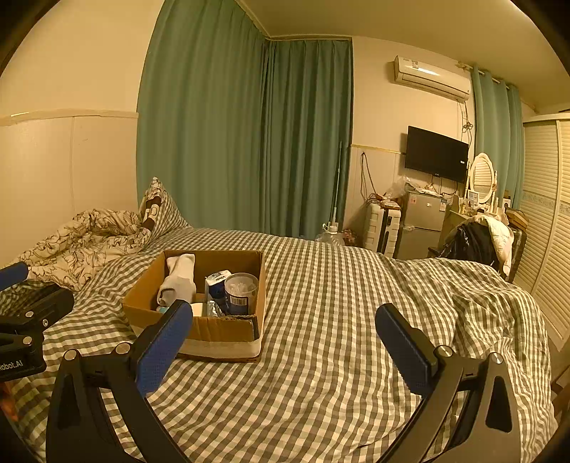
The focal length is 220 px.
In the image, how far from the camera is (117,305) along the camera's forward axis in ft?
1.134

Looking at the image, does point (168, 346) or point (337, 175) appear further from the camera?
point (337, 175)

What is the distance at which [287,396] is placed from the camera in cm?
24.1

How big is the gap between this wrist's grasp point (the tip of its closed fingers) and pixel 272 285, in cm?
38.3

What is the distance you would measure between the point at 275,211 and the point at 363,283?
6.661ft

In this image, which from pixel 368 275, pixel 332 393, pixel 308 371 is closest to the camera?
pixel 332 393

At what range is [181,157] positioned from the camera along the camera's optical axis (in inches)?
44.11

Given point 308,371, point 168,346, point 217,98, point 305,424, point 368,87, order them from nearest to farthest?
1. point 168,346
2. point 305,424
3. point 308,371
4. point 217,98
5. point 368,87

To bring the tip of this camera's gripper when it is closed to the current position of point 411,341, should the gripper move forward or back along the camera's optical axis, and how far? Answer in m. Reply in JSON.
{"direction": "back", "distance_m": 0.057}

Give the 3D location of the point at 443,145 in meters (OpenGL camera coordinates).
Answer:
(1.619, 0.951, -1.654)

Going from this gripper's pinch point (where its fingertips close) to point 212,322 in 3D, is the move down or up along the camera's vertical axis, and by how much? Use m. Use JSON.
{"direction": "down", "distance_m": 0.074}

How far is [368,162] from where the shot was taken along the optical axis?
2.021 m

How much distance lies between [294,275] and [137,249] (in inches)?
18.40

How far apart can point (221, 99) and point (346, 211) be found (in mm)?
1623

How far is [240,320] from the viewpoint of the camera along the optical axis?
0.269 meters

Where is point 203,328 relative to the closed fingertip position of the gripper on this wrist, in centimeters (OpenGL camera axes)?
(-11.2, -8.6, -14.0)

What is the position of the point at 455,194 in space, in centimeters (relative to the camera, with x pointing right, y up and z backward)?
(180.8, 46.5, -177.7)

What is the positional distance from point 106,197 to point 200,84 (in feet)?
3.136

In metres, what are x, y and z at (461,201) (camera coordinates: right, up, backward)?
(1.754, 0.376, -1.640)

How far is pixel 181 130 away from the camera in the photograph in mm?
1061

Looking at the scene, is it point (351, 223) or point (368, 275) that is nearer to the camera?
point (368, 275)

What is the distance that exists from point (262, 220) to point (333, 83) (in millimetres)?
1757

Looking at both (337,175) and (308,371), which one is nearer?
(308,371)

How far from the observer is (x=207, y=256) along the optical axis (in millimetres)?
432

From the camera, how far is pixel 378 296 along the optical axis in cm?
46.5

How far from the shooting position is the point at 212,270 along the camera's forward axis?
44.3cm

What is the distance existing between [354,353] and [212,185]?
144.1cm
